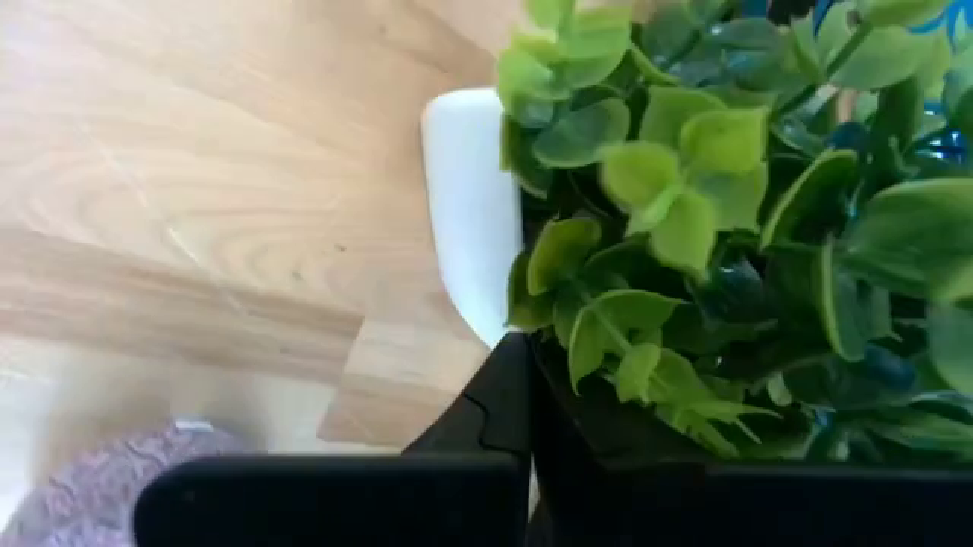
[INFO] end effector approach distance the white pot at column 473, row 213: 2.2 in
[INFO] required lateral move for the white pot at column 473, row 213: left
